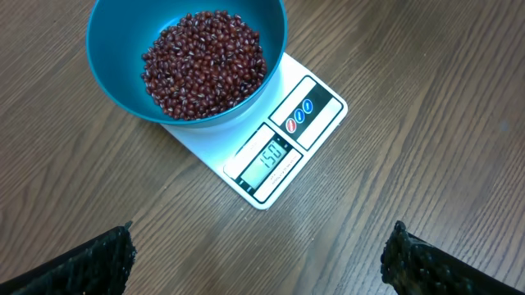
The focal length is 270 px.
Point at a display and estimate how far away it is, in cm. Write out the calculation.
Pixel: (265, 162)
Edges: (247, 183), (279, 145)
Size in pixels = √((279 - 247)² + (183 - 145)²) = 50 px
True size ≈ 5.2 cm
Depth = focal length × true size / size in pixels = 270 × 5.2 / 50 = 28.1 cm
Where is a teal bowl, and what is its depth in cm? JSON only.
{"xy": [128, 21], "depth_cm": 25.5}
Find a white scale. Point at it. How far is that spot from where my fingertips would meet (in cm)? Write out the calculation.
Where the fingertips would meet: at (261, 242), depth ≈ 9.5 cm
White scale: at (256, 148), depth ≈ 28.1 cm
Forward = object depth - fingertip depth = 28.1 - 9.5 = 18.6 cm
Right of the fingertips ≈ -0.7 cm
Down from the fingertips ≈ -3.3 cm
Total distance = √(forward² + right² + down²) = √(18.6² + (-0.7)² + (-3.3)²) = 18.9 cm
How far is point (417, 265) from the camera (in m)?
0.080
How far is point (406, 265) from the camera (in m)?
0.085
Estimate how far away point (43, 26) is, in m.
0.342
